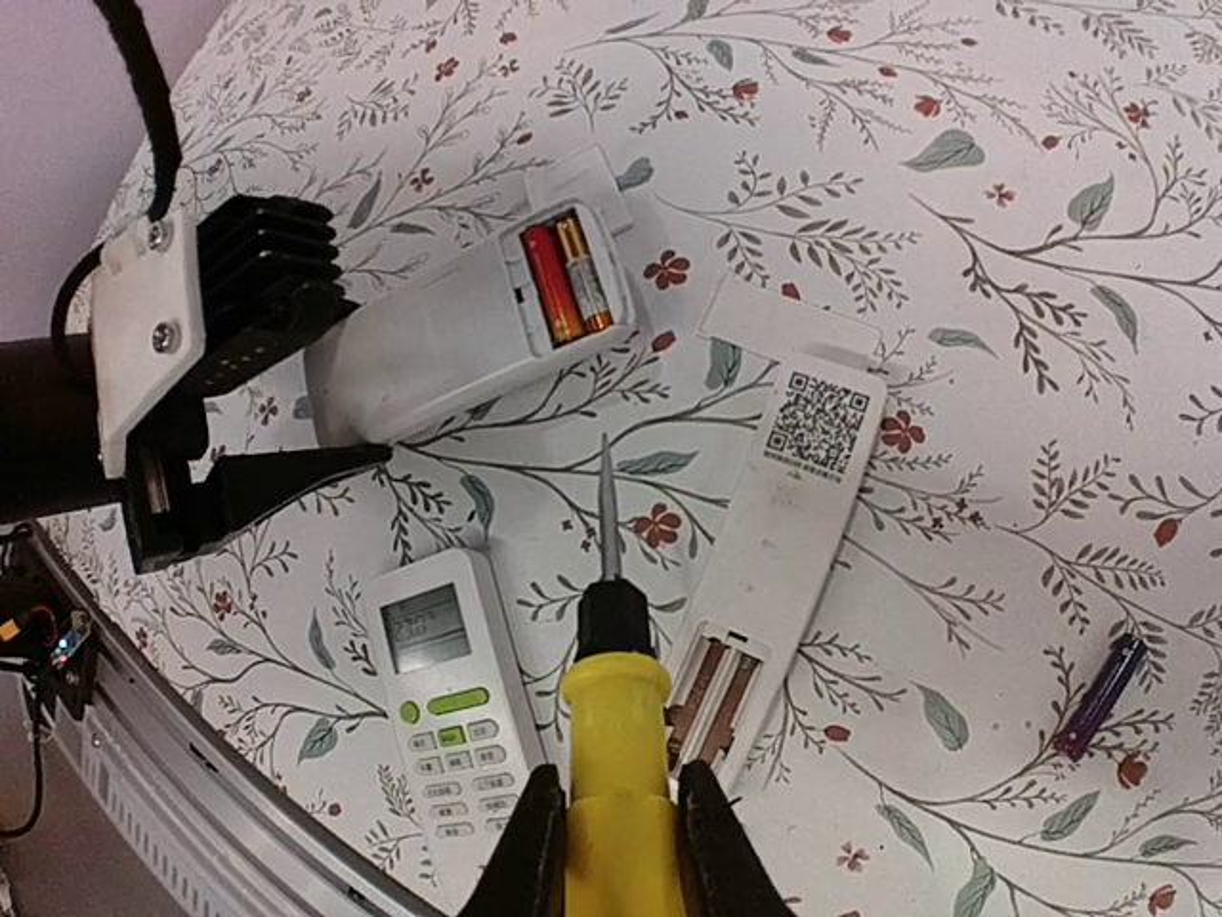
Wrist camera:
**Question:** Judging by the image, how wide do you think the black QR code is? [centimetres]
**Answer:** 2.5 centimeters

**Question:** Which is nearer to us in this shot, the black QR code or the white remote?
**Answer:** the black QR code

